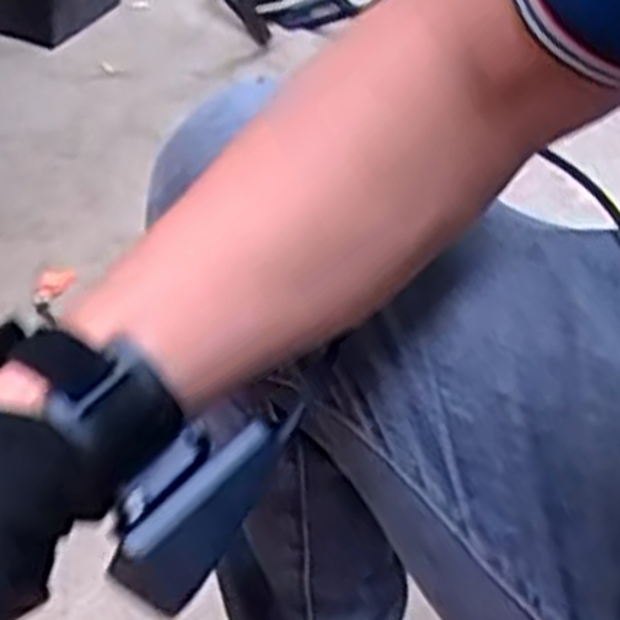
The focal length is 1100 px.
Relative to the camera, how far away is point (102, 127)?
53.22 inches

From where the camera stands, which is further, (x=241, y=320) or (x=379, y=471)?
(x=379, y=471)

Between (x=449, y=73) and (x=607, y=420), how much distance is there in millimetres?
159

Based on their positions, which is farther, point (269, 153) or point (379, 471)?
point (379, 471)

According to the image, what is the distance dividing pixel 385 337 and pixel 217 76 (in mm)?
1068

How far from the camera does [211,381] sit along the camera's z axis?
377mm

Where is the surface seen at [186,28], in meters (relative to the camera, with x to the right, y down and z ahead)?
(-0.168, -0.384, 1.512)

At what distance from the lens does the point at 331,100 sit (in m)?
0.400

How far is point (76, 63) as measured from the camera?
4.758 feet

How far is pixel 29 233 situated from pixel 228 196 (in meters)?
0.819

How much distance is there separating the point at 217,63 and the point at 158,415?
1190 millimetres

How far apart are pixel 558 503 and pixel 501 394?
0.051 m

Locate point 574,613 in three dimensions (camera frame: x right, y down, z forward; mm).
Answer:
(109, 125, 447)

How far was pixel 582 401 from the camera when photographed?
1.492 ft

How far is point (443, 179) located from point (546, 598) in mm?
181

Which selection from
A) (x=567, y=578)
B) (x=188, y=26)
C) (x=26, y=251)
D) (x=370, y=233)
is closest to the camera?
(x=370, y=233)

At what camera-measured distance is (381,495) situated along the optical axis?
0.502m

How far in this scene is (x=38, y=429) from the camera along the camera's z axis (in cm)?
34.6

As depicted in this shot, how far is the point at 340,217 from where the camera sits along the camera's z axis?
39.5 cm

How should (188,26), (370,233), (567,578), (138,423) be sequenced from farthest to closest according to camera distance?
(188,26)
(567,578)
(370,233)
(138,423)

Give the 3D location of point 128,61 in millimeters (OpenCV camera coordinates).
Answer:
(-239, -327, 1466)

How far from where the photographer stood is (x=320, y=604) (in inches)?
22.39

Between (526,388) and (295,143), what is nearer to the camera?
(295,143)
